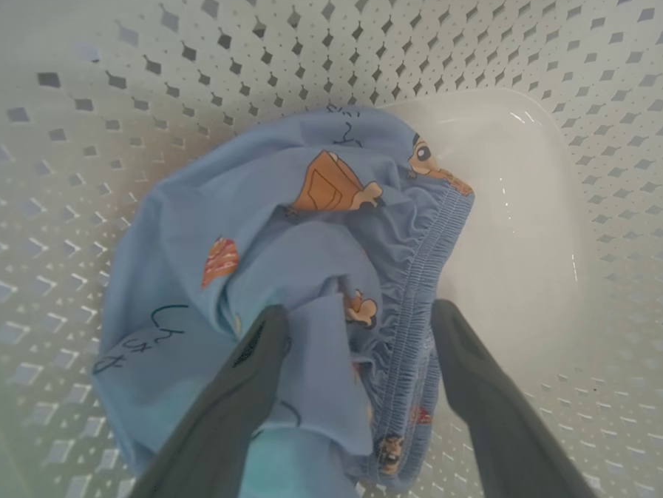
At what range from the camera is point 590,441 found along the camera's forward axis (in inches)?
6.32

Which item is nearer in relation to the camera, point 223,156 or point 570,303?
point 223,156

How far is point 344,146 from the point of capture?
154 millimetres

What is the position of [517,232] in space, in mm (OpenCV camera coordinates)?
(107, -9, 199)

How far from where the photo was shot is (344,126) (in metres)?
0.151

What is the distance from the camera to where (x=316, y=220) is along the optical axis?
141mm

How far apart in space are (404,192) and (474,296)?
0.276 ft

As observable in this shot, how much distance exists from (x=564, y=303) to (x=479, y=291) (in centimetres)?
5.1

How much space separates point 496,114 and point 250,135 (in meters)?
0.125

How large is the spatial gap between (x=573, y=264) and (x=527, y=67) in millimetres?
115

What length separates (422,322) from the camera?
0.151m

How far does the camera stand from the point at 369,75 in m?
0.145

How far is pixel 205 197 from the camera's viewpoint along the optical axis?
0.135 meters

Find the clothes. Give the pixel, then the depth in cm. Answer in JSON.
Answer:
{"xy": [268, 234], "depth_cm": 12.5}

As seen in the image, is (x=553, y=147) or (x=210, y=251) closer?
(x=210, y=251)

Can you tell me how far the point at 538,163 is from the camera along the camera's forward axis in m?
0.189

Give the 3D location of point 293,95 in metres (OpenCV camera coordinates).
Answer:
(-0.015, -0.061, 0.144)
